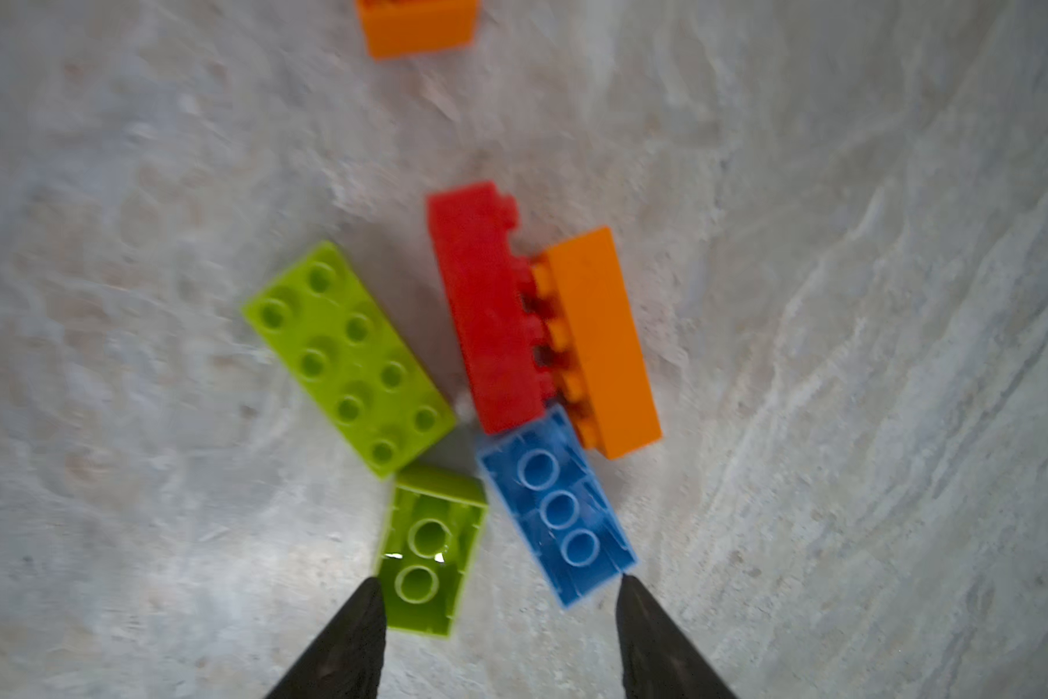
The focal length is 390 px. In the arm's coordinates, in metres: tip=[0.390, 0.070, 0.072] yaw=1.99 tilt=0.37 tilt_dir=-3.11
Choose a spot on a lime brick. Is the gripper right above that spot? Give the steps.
Lime brick: pixel (315, 314)
Going straight down, the gripper lands at: (482, 521)
Gap right in the image ≈ -0.048 m
Gap up in the image ≈ 0.063 m
Image right, in the arm's axes = (cos(yaw), sin(yaw)) = (cos(1.99), sin(1.99)) = (-0.407, 0.913)
Image up, in the arm's axes = (-sin(yaw), cos(yaw)) = (-0.913, -0.407)
Move = gap right × image right + gap up × image up = -0.048 × (-0.407, 0.913) + 0.063 × (-0.913, -0.407) = (-0.038, -0.069) m
New position = tip + move = (0.390, 0.070) + (-0.038, -0.069) = (0.352, 0.001) m
Distance to move = √((-0.038)² + (-0.069)²) = 0.079 m
Lined up (within 0.02 m)? 0.079 ≥ 0.02, so no
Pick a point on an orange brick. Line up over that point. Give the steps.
Orange brick: pixel (579, 282)
Going straight down, the gripper lands at: (482, 521)
Gap right in the image ≈ 0.028 m
Gap up in the image ≈ 0.072 m
Image right, in the arm's axes = (cos(yaw), sin(yaw)) = (cos(1.99), sin(1.99)) = (-0.407, 0.913)
Image up, in the arm's axes = (-sin(yaw), cos(yaw)) = (-0.913, -0.407)
Move = gap right × image right + gap up × image up = 0.028 × (-0.407, 0.913) + 0.072 × (-0.913, -0.407) = (-0.077, -0.004) m
New position = tip + move = (0.390, 0.070) + (-0.077, -0.004) = (0.313, 0.066) m
Distance to move = √((-0.077)² + (-0.004)²) = 0.077 m
Lined up to begin with (within 0.02 m)? 0.077 ≥ 0.02, so no
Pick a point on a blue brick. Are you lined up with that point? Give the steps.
Blue brick: pixel (533, 462)
Going straight down, the gripper lands at: (482, 521)
Gap right in the image ≈ 0.018 m
Gap up in the image ≈ 0.017 m
Image right, in the arm's axes = (cos(yaw), sin(yaw)) = (cos(1.99), sin(1.99)) = (-0.407, 0.913)
Image up, in the arm's axes = (-sin(yaw), cos(yaw)) = (-0.913, -0.407)
Move = gap right × image right + gap up × image up = 0.018 × (-0.407, 0.913) + 0.017 × (-0.913, -0.407) = (-0.023, 0.010) m
New position = tip + move = (0.390, 0.070) + (-0.023, 0.010) = (0.367, 0.080) m
Distance to move = √((-0.023)² + 0.010²) = 0.025 m
Lined up (within 0.02 m)? 0.025 ≥ 0.02, so no
